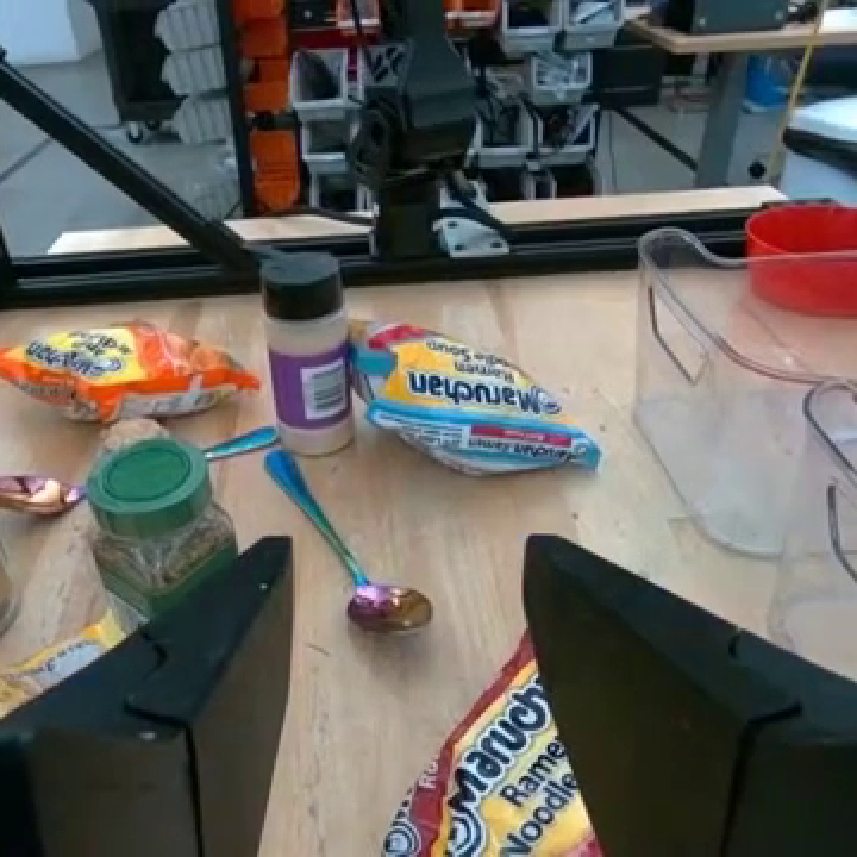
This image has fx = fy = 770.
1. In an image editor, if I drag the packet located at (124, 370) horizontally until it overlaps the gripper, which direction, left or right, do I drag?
Right.
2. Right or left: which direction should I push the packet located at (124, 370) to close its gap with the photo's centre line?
Right.
